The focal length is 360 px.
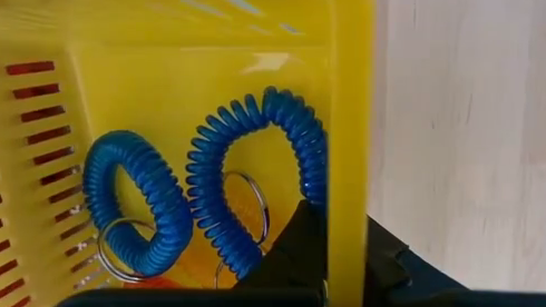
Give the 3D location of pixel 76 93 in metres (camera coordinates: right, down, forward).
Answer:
(-0.077, -0.023, 0.145)

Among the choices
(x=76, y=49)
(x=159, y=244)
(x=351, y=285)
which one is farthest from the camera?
(x=76, y=49)

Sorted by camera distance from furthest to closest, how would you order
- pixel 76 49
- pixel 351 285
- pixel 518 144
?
pixel 518 144 > pixel 76 49 > pixel 351 285

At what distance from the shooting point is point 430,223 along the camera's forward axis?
0.270m

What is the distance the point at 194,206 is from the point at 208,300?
0.072 m

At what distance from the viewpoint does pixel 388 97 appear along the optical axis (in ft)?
0.867

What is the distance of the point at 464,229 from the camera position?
0.265m

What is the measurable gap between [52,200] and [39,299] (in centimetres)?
3.6

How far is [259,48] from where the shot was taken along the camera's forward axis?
118mm

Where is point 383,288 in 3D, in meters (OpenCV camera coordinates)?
(0.019, 0.023, 0.060)

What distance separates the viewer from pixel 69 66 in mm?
143

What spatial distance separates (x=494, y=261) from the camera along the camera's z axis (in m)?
0.263

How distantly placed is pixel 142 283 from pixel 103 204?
0.033m

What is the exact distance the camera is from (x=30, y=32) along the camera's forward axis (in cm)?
12.0

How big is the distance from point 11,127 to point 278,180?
0.309 feet

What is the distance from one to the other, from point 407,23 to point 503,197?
14.5 cm

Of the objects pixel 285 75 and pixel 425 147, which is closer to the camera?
pixel 285 75

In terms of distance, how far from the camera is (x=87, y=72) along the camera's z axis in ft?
0.470

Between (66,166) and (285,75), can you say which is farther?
(66,166)

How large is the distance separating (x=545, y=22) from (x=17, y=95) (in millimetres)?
302

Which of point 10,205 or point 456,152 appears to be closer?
point 10,205

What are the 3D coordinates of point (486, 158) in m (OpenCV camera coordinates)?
(0.156, 0.004, 0.254)

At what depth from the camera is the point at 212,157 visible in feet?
0.340
